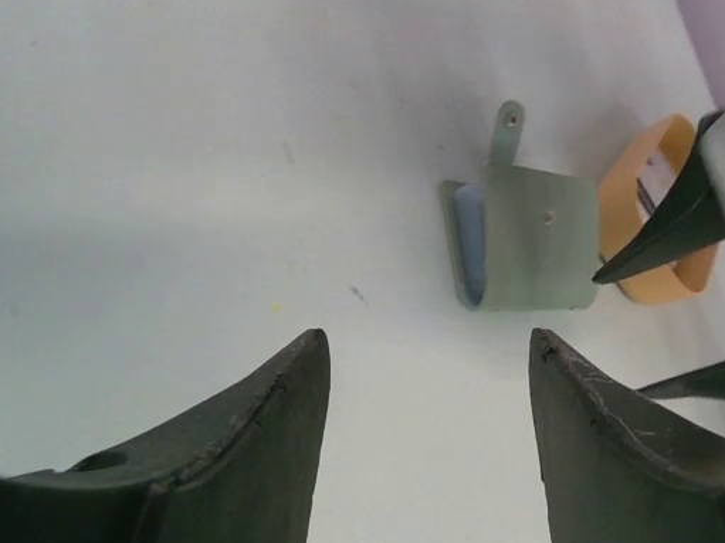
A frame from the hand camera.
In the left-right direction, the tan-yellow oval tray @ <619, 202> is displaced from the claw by 12.7 cm right.
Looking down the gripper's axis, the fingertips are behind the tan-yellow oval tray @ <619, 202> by 21.6 cm.
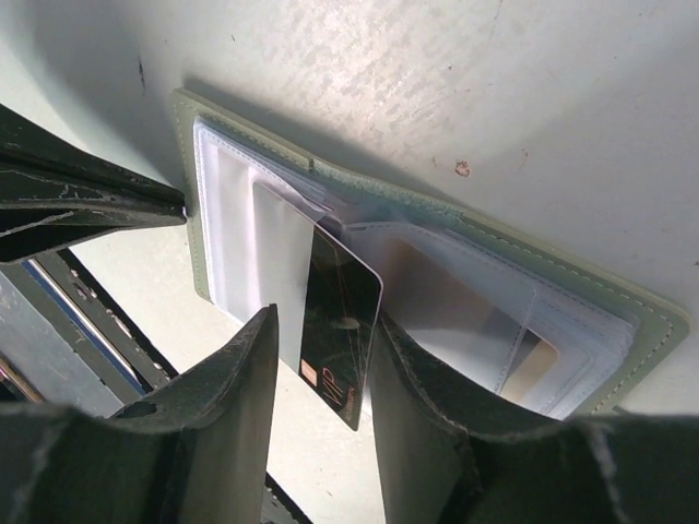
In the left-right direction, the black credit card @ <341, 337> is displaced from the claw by 0.6 cm right.
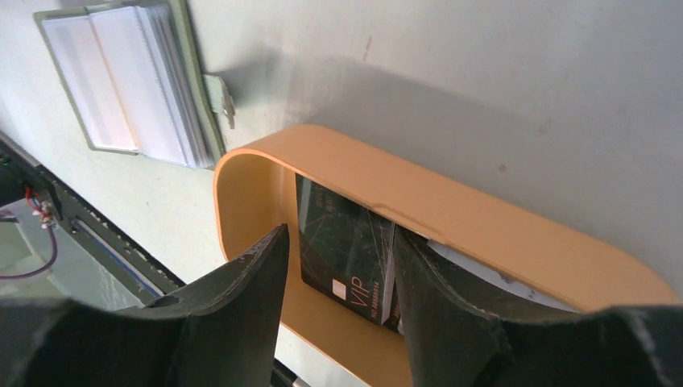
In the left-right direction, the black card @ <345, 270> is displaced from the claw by 0.2 cm right.
